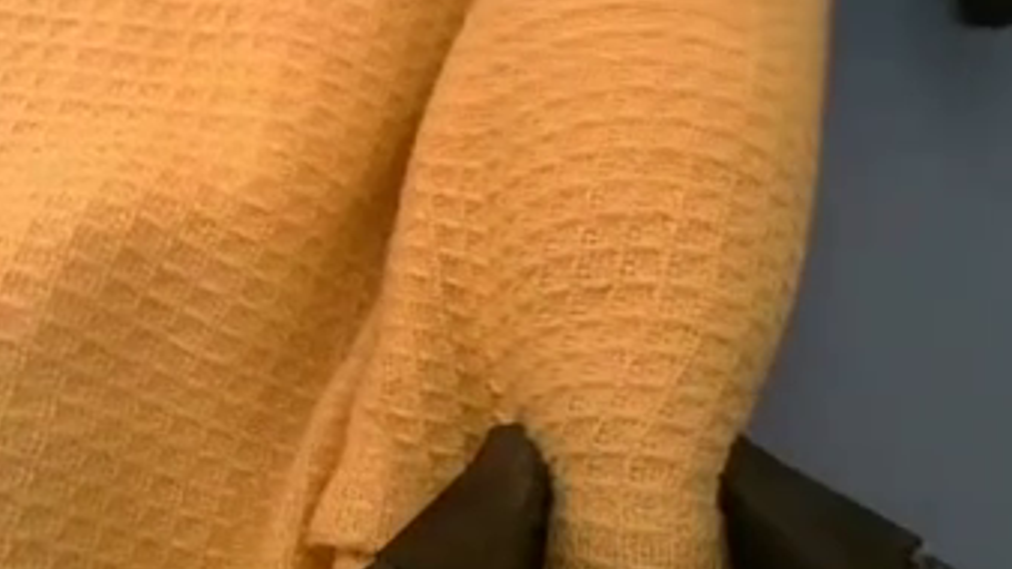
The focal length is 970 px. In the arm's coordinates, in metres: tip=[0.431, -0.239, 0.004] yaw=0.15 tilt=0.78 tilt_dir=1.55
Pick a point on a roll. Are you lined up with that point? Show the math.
Roll: at (624, 477)
Going straight down, the gripper lands at: (610, 490)
Gap right in the image ≈ -0.002 m
Gap up in the image ≈ -0.003 m
Image right, in the arm's axes = (cos(yaw), sin(yaw)) = (cos(0.15), sin(0.15)) = (0.989, 0.149)
Image up, in the arm's axes = (-sin(yaw), cos(yaw)) = (-0.149, 0.989)
Move = gap right · image right + gap up · image up = -0.002 · (0.989, 0.149) + (-0.003) · (-0.149, 0.989) = (-0.002, -0.003) m
New position = tip + move = (0.431, -0.239) + (-0.002, -0.003) = (0.429, -0.242) m
Distance to move = √((-0.002)² + (-0.003)²) = 0.004 m
Lined up (within 0.02 m)? 0.004 < 0.02, so yes
